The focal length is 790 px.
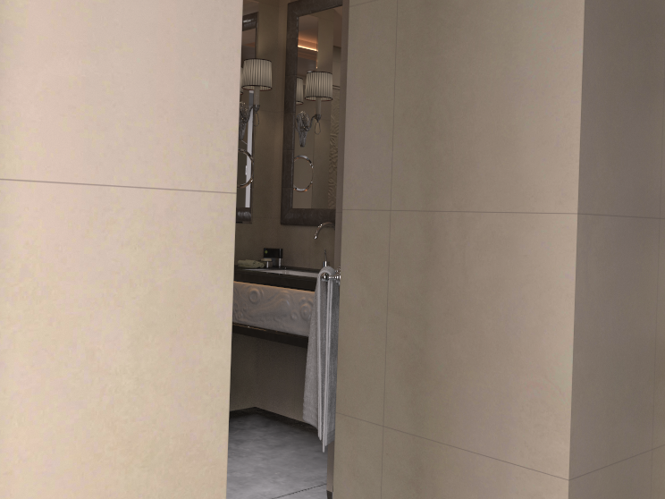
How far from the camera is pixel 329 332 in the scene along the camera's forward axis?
9.13 ft

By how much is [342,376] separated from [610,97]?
1.13 m

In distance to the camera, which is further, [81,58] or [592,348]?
[592,348]

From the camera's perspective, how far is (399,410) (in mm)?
2305

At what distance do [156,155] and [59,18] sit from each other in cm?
22

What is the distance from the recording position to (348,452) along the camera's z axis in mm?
2456

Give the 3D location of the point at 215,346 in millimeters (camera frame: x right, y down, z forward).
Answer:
(-175, 145, 1190)

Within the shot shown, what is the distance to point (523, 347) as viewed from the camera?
6.57 feet

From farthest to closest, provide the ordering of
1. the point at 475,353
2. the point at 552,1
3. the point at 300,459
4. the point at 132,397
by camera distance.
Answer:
the point at 300,459 > the point at 475,353 > the point at 552,1 > the point at 132,397

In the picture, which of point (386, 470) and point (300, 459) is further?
point (300, 459)

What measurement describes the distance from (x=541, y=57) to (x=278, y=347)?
9.78ft

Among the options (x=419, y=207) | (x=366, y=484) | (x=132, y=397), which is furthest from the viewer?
(x=366, y=484)

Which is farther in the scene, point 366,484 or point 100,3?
point 366,484

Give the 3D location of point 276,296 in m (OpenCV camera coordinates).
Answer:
(-0.28, 0.23, 3.96)

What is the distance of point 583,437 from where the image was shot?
195cm

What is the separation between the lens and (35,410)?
3.29 ft

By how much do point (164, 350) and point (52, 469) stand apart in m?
0.21

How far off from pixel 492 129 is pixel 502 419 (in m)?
0.75

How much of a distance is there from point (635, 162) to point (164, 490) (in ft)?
4.96

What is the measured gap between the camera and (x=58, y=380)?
1.02m

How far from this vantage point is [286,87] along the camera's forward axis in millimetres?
4640

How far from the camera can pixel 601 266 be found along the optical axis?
198 cm

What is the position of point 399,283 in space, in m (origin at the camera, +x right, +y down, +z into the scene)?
(0.19, 0.10, 2.30)
